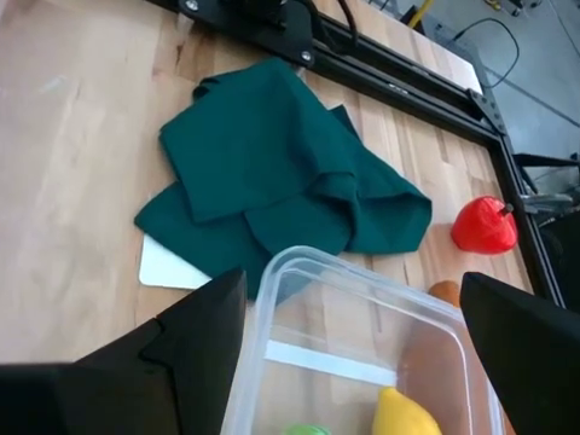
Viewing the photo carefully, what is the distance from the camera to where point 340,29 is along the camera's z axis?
1.387ft

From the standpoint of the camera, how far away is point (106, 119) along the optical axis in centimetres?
26.7

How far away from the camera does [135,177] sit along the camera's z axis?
10.19 inches

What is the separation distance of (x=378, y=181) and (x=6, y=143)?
0.839ft

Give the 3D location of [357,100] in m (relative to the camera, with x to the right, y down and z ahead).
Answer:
(0.072, -0.124, 0.418)

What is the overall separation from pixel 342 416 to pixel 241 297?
0.20 metres

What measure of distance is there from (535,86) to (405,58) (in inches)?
140.48

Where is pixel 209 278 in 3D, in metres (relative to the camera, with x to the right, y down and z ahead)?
(-0.050, 0.038, 0.251)

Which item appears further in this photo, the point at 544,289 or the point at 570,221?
the point at 570,221

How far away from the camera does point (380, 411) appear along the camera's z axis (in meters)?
0.24

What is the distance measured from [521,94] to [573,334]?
3.60m

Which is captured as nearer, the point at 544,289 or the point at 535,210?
the point at 544,289

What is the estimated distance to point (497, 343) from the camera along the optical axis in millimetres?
89

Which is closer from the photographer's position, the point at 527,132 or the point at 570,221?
the point at 570,221

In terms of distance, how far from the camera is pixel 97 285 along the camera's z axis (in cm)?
22.1

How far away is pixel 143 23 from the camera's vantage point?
0.32 meters

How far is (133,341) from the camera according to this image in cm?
6.8

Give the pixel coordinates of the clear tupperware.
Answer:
[342,284]
